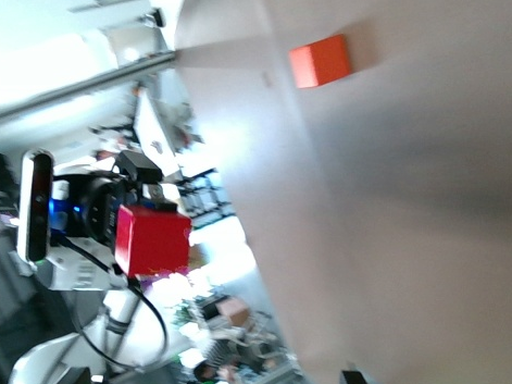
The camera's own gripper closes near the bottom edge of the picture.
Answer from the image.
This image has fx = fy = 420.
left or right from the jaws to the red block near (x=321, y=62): right
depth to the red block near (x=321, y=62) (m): 0.495
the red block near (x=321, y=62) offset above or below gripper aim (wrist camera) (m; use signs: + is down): -0.214
